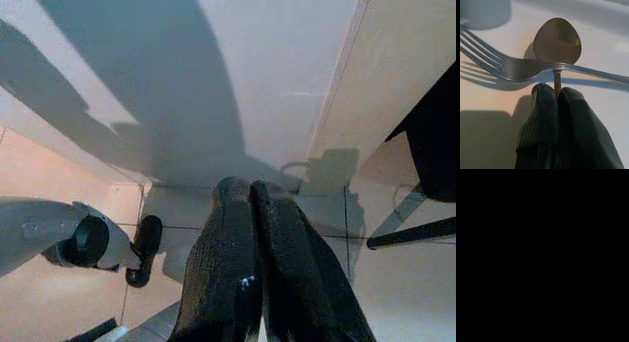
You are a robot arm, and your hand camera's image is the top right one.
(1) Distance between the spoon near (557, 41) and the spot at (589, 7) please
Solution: around 10.1 centimeters
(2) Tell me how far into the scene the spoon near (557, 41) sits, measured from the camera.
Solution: around 14.1 centimeters
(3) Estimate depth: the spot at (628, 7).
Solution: around 18.6 centimeters
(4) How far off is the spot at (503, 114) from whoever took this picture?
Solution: around 12.2 centimeters
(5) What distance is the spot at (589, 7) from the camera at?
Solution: around 20.5 centimeters
